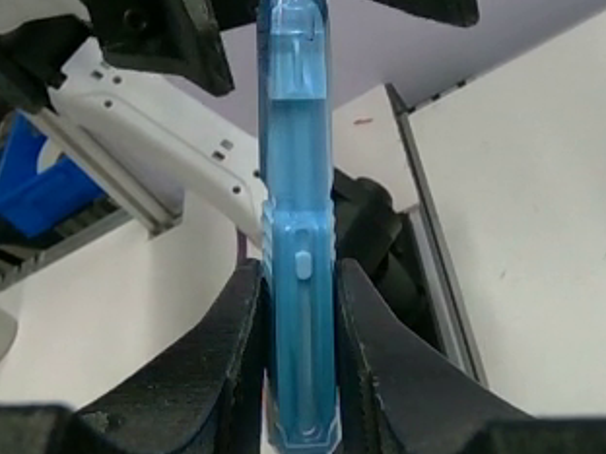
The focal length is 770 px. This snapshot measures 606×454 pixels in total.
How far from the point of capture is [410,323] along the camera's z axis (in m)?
0.59

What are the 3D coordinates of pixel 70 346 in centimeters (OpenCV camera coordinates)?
(-25.2, 12.9, 84.6)

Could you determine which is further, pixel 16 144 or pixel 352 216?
pixel 16 144

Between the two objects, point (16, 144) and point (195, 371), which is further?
point (16, 144)

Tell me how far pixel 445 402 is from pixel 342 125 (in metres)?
0.74

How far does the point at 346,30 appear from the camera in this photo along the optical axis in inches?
30.09

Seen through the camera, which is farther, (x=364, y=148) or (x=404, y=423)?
(x=364, y=148)

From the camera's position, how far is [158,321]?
0.79 metres

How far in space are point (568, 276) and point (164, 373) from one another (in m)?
0.51

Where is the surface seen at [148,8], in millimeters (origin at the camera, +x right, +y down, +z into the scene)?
(-36, -51, 177)

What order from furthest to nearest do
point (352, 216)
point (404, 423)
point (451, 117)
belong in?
point (451, 117) > point (352, 216) > point (404, 423)

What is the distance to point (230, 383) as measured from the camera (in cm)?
8.9

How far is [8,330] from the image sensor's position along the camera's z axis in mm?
915

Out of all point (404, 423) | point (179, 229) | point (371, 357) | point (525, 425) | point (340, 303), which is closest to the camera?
point (525, 425)

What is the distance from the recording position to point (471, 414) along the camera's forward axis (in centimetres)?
7.7

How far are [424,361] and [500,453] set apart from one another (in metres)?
0.06

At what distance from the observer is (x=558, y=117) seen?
65.8 cm

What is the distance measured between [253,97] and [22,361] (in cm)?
39.9

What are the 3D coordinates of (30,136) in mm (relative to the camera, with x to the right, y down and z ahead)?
(-436, -145, 1216)

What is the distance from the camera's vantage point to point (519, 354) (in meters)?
0.54

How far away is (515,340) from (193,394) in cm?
49.9

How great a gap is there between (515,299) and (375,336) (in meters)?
0.49

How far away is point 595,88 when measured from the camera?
655 millimetres
